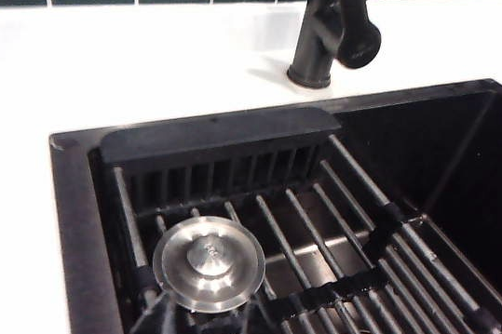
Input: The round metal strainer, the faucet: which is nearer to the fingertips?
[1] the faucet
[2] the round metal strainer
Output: [2] the round metal strainer
